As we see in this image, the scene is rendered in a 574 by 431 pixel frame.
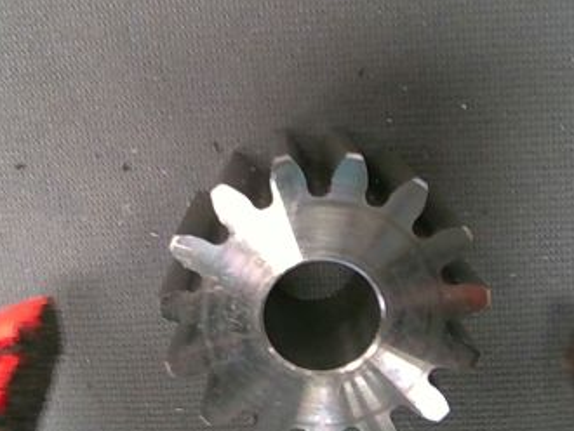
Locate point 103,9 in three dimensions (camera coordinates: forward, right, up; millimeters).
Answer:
(98, -27, 31)

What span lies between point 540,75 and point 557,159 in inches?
0.52

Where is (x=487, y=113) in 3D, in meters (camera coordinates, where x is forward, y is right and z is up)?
(0.103, 0.030, 0.016)

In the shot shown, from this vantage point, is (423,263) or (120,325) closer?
(423,263)

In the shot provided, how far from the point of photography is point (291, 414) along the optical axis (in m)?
0.089

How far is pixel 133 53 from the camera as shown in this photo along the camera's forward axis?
0.326 feet

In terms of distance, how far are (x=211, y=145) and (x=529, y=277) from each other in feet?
0.178

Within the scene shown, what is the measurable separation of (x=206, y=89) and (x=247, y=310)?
3.5 centimetres

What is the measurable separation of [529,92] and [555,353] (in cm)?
4.3

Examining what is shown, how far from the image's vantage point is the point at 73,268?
108 millimetres

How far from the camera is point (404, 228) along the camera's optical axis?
0.085 metres

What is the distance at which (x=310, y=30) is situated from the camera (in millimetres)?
99

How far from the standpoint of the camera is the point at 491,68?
10.2cm

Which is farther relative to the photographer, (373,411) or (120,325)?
(120,325)

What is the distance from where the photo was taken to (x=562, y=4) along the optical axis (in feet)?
0.327

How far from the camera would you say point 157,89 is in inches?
3.97

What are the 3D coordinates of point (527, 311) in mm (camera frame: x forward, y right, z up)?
(111, 38, -15)

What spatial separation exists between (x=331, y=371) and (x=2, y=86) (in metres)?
0.064

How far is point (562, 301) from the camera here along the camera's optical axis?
11.1 centimetres

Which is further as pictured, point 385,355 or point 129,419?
point 129,419

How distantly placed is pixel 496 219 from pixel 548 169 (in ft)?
0.036
